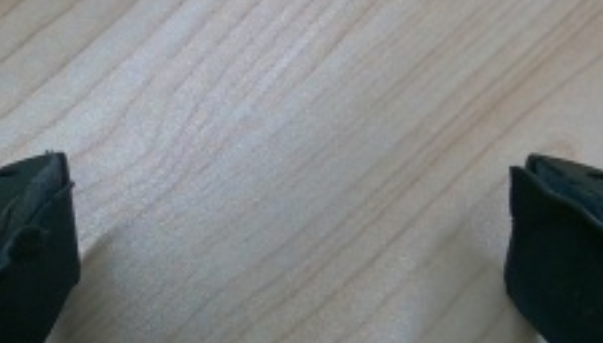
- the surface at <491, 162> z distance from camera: 4.5 inches
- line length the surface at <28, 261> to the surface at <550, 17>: 4.6 inches
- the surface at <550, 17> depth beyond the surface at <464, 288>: 1.2 inches
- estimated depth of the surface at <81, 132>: 4.4 inches
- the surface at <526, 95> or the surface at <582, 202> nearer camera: The surface at <582, 202>
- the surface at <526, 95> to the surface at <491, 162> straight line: 0.7 inches
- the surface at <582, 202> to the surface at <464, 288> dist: 1.1 inches
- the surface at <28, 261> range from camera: 2.9 inches
